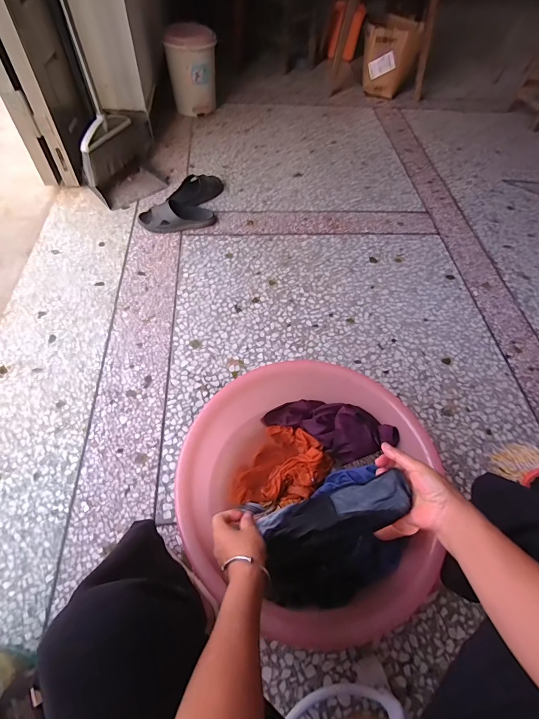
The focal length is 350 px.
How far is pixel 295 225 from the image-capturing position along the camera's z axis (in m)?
1.380

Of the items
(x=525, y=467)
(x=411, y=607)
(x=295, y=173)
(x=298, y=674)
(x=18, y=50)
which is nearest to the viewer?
(x=411, y=607)

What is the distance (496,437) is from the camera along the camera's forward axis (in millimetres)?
925

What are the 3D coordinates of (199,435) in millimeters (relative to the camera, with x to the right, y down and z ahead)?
(-136, 148, 688)

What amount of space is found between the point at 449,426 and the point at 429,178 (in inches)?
51.16

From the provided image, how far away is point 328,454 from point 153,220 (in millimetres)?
1040

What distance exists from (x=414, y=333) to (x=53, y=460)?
3.452ft

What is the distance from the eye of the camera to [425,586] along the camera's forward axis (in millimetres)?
585

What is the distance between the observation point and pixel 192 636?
39.8 cm

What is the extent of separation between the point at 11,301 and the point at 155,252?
0.470 meters

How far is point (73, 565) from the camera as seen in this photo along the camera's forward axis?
0.710 m

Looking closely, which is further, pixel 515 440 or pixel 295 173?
pixel 295 173

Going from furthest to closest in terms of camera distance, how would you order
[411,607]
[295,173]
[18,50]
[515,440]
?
1. [295,173]
2. [18,50]
3. [515,440]
4. [411,607]

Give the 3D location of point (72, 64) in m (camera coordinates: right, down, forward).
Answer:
(-0.746, -1.116, 1.335)

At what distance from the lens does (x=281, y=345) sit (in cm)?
104.5

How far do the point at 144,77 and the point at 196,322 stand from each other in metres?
1.227

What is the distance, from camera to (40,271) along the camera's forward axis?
1.164 meters

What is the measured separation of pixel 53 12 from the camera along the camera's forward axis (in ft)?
4.033

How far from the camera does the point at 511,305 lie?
120.2cm

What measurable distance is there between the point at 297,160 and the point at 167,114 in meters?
0.784

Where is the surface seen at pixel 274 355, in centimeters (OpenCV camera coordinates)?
(1.6, -1.1, 102.2)

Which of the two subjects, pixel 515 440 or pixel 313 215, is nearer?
pixel 515 440

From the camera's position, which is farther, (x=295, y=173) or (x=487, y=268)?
(x=295, y=173)
